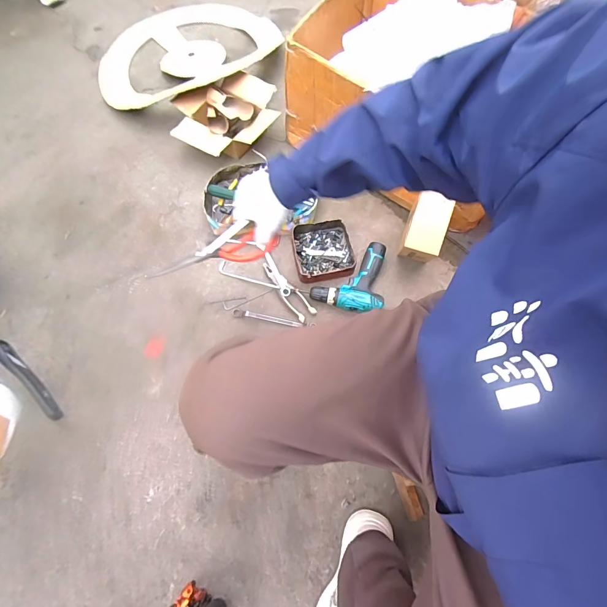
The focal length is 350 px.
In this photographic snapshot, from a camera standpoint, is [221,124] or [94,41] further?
[94,41]

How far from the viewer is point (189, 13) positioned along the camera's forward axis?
1322 millimetres

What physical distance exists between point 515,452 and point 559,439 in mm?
26

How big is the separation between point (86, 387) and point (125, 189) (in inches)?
23.64

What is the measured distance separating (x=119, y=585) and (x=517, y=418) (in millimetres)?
854

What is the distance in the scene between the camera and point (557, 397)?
0.189 meters

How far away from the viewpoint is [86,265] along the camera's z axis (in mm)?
965

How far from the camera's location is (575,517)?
0.597 feet

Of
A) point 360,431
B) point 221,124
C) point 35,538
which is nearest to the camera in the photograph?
point 360,431

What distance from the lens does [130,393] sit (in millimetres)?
841

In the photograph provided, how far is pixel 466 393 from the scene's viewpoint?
0.755ft

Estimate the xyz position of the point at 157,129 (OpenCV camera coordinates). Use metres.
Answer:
(-0.477, -0.570, 1.144)

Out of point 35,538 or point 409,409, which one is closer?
point 409,409

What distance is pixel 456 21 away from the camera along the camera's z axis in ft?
2.625

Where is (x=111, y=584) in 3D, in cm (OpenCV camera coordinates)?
(-38.3, 56.2, 69.8)

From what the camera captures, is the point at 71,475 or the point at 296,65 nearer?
the point at 71,475

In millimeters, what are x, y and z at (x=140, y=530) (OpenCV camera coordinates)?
(-344, 479, 736)

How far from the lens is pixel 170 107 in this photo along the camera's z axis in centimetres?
113.9

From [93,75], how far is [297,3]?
32.29 inches

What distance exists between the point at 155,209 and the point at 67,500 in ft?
2.515

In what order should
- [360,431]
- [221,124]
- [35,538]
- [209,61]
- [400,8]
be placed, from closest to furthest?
[360,431] < [35,538] < [400,8] < [221,124] < [209,61]

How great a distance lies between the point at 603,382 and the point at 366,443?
10.28 inches

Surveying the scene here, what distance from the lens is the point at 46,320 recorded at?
3.003 feet
